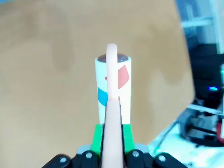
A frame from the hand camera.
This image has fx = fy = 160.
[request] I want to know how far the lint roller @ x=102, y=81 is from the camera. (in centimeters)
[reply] Approx. 16.9 centimeters.
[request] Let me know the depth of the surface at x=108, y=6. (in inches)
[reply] Approx. 17.3 inches.
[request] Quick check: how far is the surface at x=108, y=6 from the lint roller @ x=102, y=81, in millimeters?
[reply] Approx. 349 millimeters.
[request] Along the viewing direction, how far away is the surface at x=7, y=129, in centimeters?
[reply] Approx. 30.8 centimeters.
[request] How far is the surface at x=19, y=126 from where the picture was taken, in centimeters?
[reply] Approx. 32.5 centimeters.
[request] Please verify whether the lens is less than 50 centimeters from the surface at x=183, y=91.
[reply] No.
